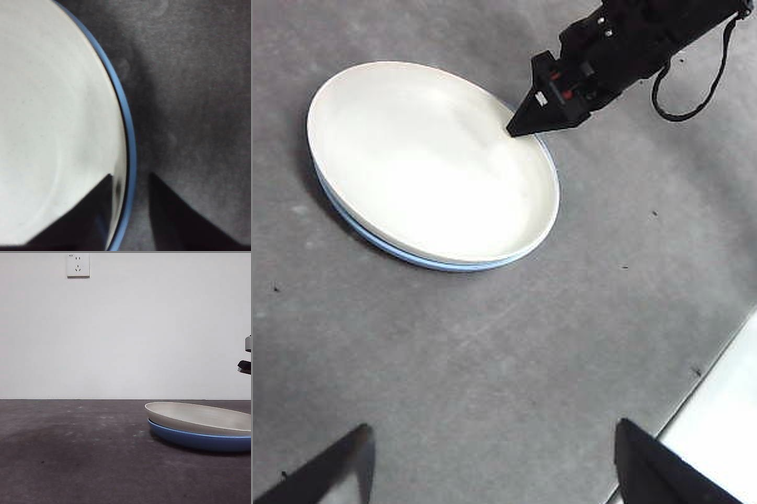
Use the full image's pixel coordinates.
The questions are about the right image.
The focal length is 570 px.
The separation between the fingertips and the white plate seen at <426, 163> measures 38.4 cm.
